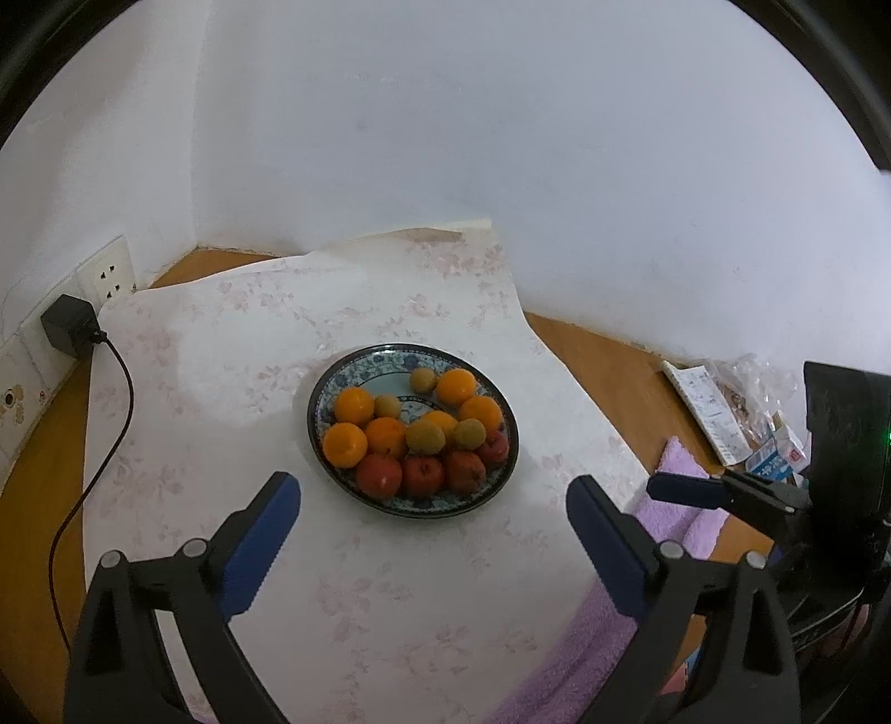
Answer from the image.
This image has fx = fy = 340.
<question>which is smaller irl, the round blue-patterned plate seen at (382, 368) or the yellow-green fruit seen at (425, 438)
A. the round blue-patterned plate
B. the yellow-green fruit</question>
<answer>B</answer>
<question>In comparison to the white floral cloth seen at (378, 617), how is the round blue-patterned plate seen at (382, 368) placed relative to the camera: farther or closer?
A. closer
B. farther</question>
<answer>B</answer>
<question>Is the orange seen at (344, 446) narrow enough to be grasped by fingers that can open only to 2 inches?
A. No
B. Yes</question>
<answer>B</answer>
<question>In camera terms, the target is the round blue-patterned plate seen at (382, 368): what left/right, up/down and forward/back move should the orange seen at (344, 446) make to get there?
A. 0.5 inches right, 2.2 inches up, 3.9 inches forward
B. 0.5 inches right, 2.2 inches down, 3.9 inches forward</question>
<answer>A</answer>
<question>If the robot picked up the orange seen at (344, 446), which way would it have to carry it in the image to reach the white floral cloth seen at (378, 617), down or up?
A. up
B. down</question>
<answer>B</answer>
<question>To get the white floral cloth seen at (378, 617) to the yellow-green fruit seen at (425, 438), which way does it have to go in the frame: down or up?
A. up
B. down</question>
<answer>A</answer>
